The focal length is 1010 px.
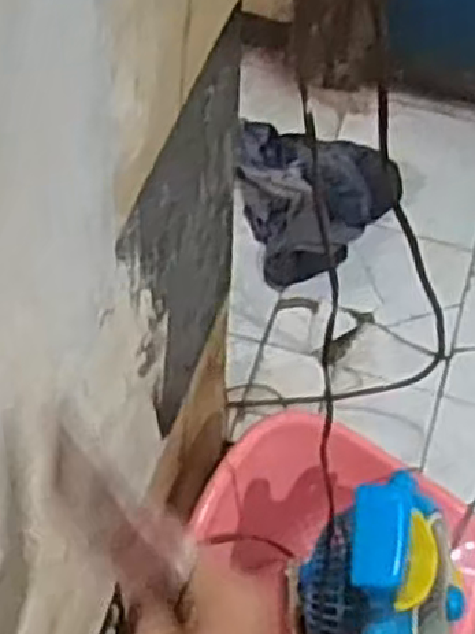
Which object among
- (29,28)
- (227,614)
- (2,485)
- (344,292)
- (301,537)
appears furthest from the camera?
(344,292)

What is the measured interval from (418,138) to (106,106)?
4.157 feet

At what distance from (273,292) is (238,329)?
8.4cm

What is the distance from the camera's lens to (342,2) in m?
1.70

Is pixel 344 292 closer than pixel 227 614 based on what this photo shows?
No

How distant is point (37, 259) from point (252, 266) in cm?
115.1

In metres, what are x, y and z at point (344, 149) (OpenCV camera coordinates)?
(0.181, -0.284, 1.728)

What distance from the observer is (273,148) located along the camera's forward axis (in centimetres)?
176.5

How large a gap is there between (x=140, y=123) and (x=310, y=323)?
101.5cm

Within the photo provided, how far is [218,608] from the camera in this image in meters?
1.05

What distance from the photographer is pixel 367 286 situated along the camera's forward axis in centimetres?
166.5

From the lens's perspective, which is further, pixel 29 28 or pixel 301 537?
pixel 301 537

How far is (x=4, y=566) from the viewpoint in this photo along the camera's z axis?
58.9 cm

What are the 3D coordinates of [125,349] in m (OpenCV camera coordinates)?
(-0.082, 0.024, 0.732)

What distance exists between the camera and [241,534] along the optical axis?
3.580 ft

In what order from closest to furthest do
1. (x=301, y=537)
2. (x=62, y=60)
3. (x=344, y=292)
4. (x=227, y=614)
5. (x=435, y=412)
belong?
(x=62, y=60) → (x=227, y=614) → (x=301, y=537) → (x=435, y=412) → (x=344, y=292)

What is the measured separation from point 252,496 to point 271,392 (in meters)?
0.44

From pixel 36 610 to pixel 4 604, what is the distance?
0.09 m

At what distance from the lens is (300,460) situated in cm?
113.9

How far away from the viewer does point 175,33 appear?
62.6 cm

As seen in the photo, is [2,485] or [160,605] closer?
[160,605]

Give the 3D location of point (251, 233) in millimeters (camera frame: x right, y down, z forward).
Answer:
(22, -136, 1656)

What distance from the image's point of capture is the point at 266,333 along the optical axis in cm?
161.3
